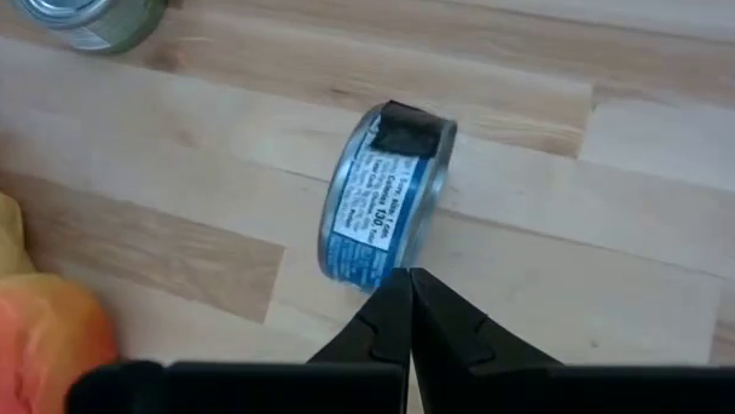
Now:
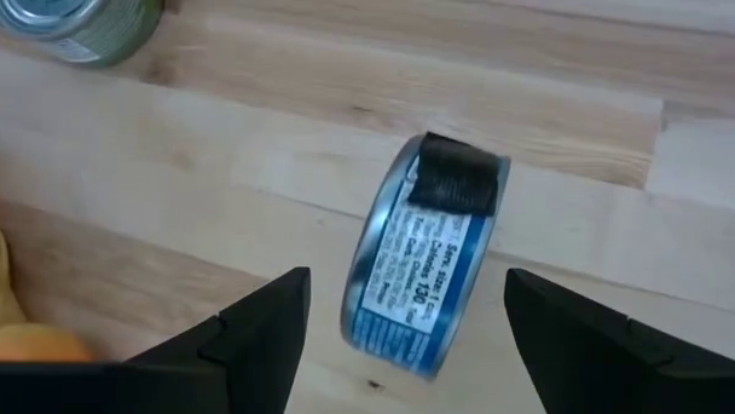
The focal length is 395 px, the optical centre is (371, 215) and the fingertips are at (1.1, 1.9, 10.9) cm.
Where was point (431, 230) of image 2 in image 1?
[387, 168]
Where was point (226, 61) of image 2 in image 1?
[223, 50]
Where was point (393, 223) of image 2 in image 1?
[358, 163]
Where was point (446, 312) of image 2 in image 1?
[398, 231]
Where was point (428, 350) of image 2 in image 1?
[386, 265]
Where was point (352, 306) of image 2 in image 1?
[326, 233]
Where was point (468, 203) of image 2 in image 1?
[416, 148]
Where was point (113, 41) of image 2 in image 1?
[122, 32]
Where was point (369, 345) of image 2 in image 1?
[340, 268]
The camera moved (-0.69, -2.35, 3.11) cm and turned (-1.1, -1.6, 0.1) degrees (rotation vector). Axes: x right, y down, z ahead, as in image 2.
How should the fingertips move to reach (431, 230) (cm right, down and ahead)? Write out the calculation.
Same point in image 1: (387, 168)
Lens distortion: small
With the camera's turn undone = (387, 168) rotated by (1.1, 1.6, -0.1) degrees = (398, 160)
Parallax in y = 160 − 230 = -70 px
Pixels from centre = 160 − 215 = -55 px
Depth = (focal length × move down − pixels from centre × move ahead) ÷ parallax = (395 × (-2.35) − (-55) × 3.11) ÷ (-70) = (-928.25 − (-171.05)) ÷ (-70) = -757.2 ÷ (-70) = 10.8 cm
Right of the camera = (x − centre x) × depth ÷ focal length = (431 − 371) × 10.8 ÷ 395 = 1.6 cm
Down from the camera = (y − centre y) × depth ÷ focal length = (230 − 215) × 10.8 ÷ 395 = 0.4 cm
Offset = (right, down, depth) − fingertips = (1.6, 0.4, 10.8) − (1.1, 1.9, 10.9) = (0.5, -1.5, -0.1) cm
Is that point where the fingertips would close? maybe
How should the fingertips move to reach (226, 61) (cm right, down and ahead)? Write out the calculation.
Same point in image 1: (223, 50)
Lens distortion: small
With the camera's turn undone = (223, 50) rotated by (1.1, 1.6, -0.1) degrees = (234, 43)
Parallax in y = 43 − 61 = -18 px
Pixels from centre = 43 − 215 = -172 px
Depth = (focal length × move down − pixels from centre × move ahead) ÷ parallax = (395 × (-2.35) − (-172) × 3.11) ÷ (-18) = (-928.25 − (-534.92)) ÷ (-18) = -393.33 ÷ (-18) = 21.9 cm
Right of the camera = (x − centre x) × depth ÷ focal length = (226 − 371) × 21.9 ÷ 395 = -8.0 cm
Down from the camera = (y − centre y) × depth ÷ focal length = (61 − 215) × 21.9 ÷ 395 = -8.5 cm
Offset = (right, down, depth) − fingertips = (-8.0, -8.5, 21.9) − (1.1, 1.9, 10.9) = (-9.1, -10.4, 11.0) cm
Is that point where the fingertips would close? no
